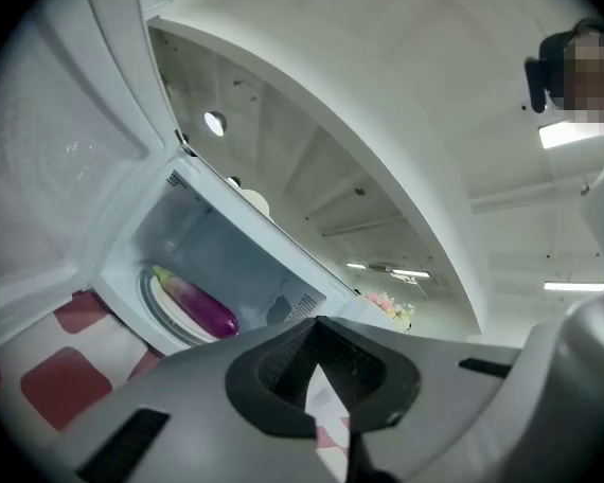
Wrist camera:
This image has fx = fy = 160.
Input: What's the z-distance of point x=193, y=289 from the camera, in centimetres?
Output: I'd say 23.0 centimetres.
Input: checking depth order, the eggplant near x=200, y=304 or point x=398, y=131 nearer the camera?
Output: The eggplant near x=200, y=304, it seems.
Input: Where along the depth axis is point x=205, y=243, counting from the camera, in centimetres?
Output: I'd estimate 39.2 centimetres.
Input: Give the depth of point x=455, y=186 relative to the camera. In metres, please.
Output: 1.482 metres or so.
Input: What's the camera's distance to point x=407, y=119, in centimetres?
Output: It's about 137.1 centimetres away.
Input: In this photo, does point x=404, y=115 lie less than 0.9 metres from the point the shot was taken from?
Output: No.
